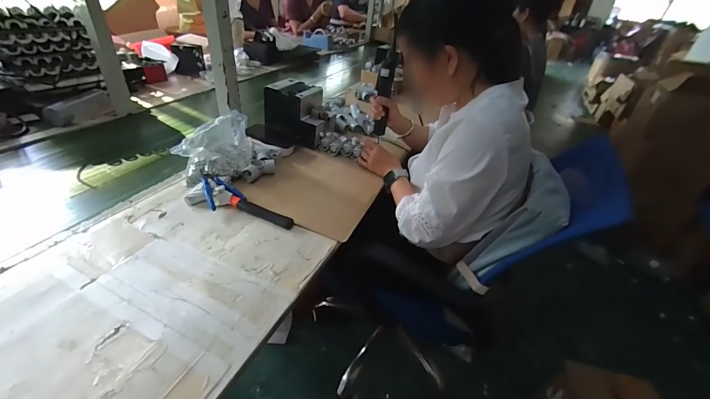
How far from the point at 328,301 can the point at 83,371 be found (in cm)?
97.3

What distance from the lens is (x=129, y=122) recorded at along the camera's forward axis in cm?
102.9

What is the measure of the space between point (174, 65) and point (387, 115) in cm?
104.4

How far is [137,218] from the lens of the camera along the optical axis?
634mm

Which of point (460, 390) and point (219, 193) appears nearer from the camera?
point (219, 193)

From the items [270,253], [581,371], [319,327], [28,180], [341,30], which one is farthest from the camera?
[341,30]

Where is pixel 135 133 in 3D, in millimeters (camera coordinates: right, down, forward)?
(-726, -217, 1044)

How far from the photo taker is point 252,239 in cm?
62.1

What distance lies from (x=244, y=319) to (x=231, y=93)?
57.1cm

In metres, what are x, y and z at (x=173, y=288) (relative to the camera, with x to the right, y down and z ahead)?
(-0.296, 0.146, 0.515)

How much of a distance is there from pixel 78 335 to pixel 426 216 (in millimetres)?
595

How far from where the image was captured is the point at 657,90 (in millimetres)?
1796

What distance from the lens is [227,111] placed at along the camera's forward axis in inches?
31.96

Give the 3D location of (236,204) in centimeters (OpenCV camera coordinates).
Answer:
(-25.8, 1.1, 68.9)

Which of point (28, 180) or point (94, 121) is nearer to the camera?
point (28, 180)

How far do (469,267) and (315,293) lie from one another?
2.614 ft

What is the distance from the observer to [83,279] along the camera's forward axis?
503 mm

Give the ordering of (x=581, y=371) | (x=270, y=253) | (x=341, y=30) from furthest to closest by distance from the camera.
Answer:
(x=341, y=30) → (x=581, y=371) → (x=270, y=253)

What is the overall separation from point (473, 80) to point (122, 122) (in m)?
1.06

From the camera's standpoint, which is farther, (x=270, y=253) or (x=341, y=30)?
(x=341, y=30)

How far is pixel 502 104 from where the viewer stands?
0.57 m

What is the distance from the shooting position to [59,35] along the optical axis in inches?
36.02

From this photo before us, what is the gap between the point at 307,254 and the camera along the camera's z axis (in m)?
0.61
